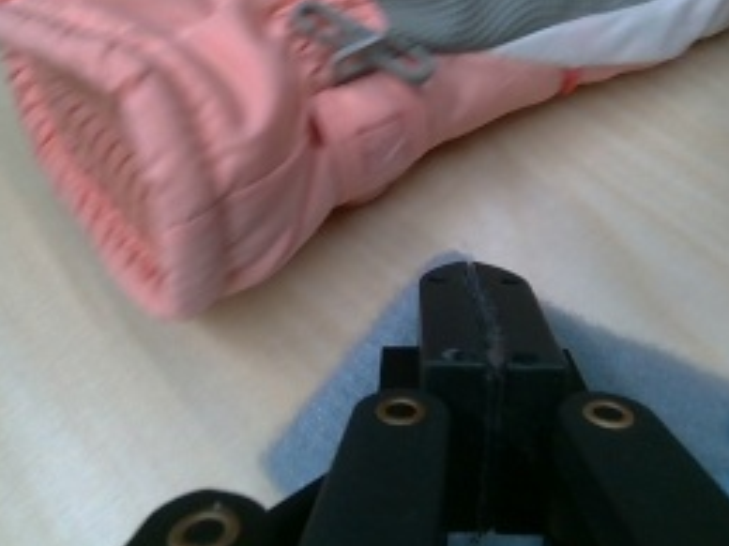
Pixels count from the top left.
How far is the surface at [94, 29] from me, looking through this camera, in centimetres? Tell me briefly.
From the lens, the surface at [94, 29] is about 9.8 cm away.

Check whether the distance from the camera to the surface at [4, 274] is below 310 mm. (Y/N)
Y

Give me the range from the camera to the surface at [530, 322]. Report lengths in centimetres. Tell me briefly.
The surface at [530, 322] is at a depth of 8.4 cm.

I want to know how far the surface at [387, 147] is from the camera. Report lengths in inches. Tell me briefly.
In this image, the depth of the surface at [387, 147] is roughly 4.7 in.

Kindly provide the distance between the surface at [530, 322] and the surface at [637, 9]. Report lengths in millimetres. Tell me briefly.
distance from the surface at [530, 322] to the surface at [637, 9] is roughly 86 mm

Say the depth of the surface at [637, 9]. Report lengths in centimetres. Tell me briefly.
The distance from the camera to the surface at [637, 9] is 12.9 cm.

